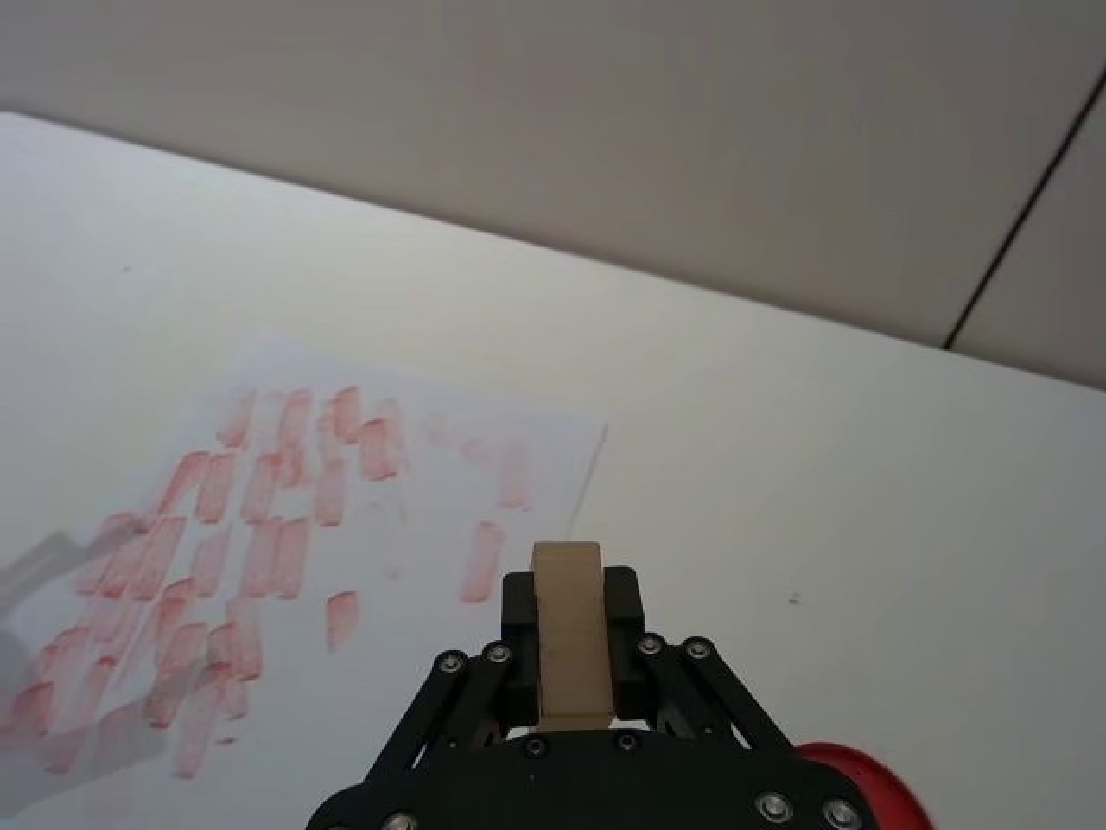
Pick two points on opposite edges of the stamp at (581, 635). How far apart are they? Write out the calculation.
True span: about 1.6 cm
Opposite edges: (539, 637), (606, 634)
Span in pixels = sqrt((606 - 539)^2 + (637 - 634)^2) = 67 px
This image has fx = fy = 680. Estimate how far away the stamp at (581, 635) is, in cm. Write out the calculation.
Depth = focal length * true span / span in pixels = 680 * 1.6 / 67 = 16.2 cm
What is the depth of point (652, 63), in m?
0.375
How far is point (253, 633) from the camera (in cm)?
28.3
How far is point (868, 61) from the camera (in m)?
0.339
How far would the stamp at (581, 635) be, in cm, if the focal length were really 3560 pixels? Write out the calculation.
Depth = focal length * true span / span in pixels = 3560 * 1.6 / 67 = 85.0 cm
